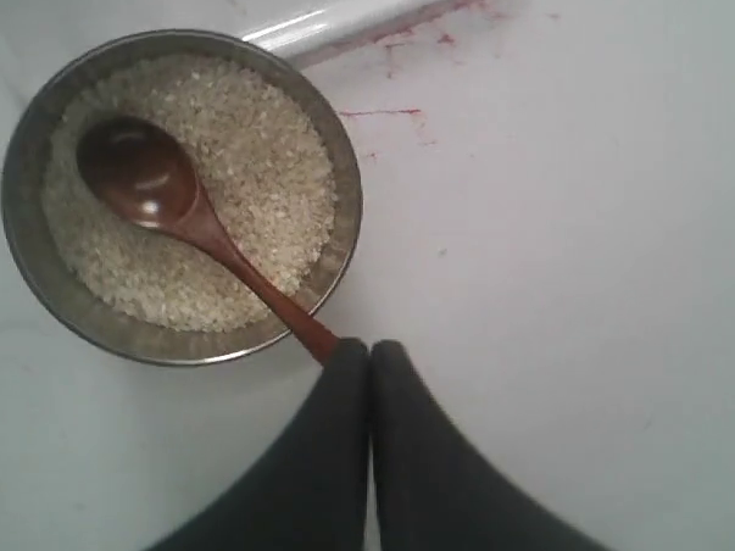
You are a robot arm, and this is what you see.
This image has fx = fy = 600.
distance camera the counter at (567, 229)
Measure in mm. A rough figure will do. Spell it out. Three hundred seventy millimetres.
ok so the rice at (260, 168) and the surface at (669, 152), which one is further away from the camera in this shot The surface at (669, 152).
Am I right that the surface at (239, 511) is closer to the camera than the surface at (422, 49), or not? (yes/no) Yes.
